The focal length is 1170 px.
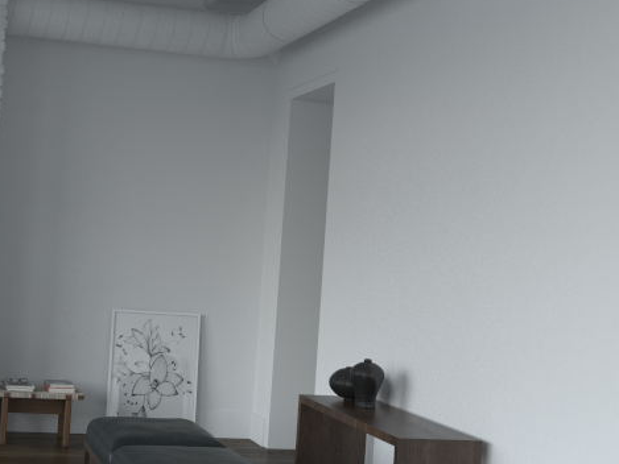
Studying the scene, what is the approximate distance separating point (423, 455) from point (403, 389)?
1046mm

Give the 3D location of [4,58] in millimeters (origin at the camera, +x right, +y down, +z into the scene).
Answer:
(-2114, -1205, 7973)

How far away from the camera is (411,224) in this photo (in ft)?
19.6

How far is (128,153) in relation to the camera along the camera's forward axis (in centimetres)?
824

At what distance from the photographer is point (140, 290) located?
8.27 meters

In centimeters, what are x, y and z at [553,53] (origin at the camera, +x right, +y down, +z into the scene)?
(97, -71, 473)

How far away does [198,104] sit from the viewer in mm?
8404

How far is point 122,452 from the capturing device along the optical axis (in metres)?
5.02

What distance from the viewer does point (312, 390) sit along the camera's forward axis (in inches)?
324

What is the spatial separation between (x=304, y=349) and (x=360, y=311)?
1726 mm

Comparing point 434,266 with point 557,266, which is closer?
point 557,266

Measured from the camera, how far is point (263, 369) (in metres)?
8.35

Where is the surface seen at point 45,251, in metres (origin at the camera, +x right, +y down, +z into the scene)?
(-1.84, 0.13, 8.06)

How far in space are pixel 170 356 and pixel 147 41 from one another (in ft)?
7.29

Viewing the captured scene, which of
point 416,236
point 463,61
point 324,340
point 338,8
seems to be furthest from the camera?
point 324,340

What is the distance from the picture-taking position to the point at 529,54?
4.91 metres

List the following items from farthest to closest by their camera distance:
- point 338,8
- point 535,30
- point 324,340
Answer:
point 324,340
point 338,8
point 535,30

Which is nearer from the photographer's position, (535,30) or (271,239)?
(535,30)

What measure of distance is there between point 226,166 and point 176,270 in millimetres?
840

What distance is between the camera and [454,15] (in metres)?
5.65

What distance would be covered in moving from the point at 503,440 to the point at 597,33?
5.54 feet

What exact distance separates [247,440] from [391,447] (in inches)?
101

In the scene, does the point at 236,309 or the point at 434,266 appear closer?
the point at 434,266
